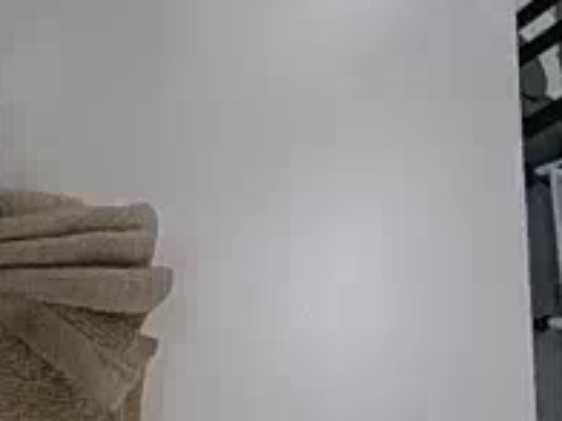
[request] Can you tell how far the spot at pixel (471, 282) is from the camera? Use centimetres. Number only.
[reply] 41.8
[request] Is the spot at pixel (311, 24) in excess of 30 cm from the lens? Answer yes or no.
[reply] Yes.
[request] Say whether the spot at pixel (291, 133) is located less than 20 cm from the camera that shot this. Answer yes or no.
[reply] No.
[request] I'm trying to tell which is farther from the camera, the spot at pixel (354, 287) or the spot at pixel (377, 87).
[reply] spot at pixel (377, 87)
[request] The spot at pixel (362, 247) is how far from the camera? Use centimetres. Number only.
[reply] 37.6
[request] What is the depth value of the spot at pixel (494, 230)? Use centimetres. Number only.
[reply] 45.4
